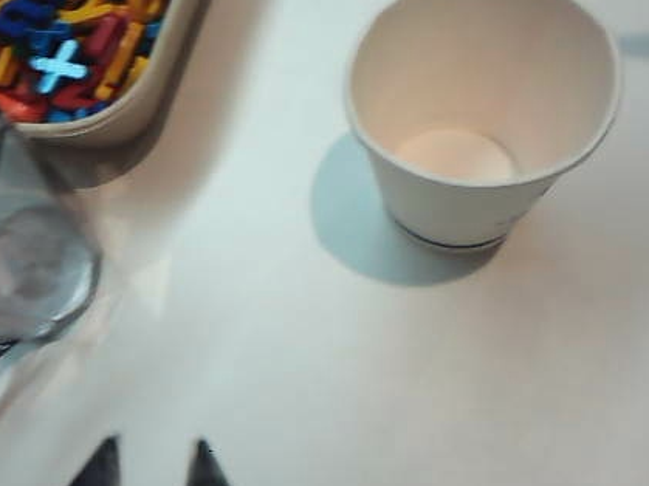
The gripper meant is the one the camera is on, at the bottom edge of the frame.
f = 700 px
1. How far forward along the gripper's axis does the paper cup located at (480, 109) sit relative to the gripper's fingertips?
Something like 18.3cm.
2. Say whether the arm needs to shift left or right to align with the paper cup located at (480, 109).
Right.
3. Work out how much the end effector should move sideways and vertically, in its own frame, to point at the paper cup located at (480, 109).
Move the gripper 10.5cm right and 2.3cm down.
